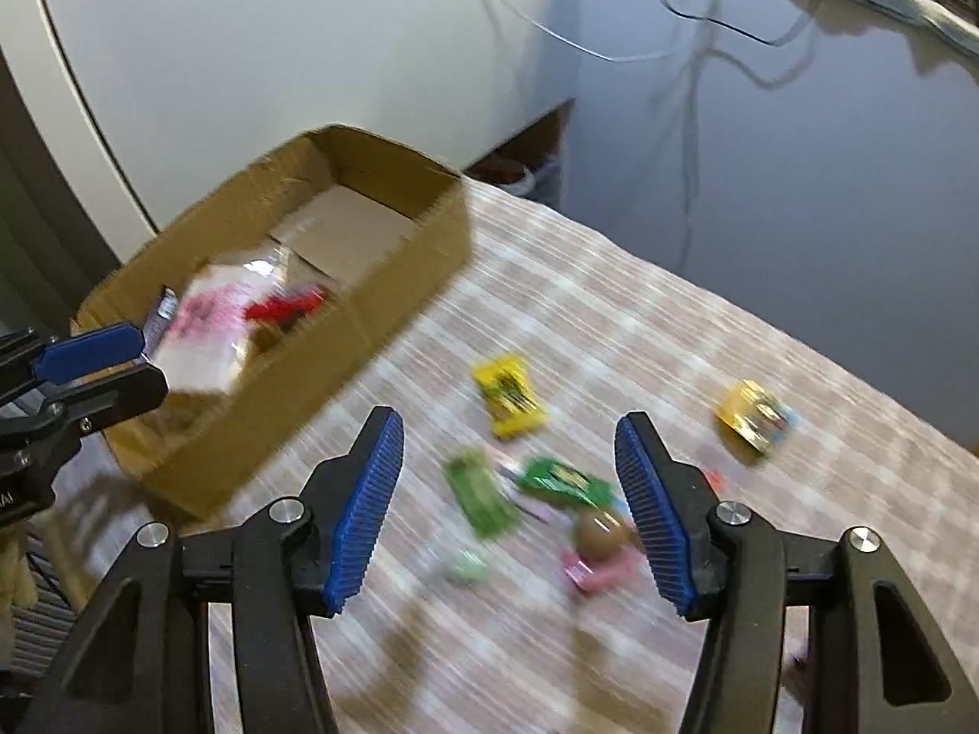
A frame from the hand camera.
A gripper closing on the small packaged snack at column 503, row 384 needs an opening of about 25 mm.
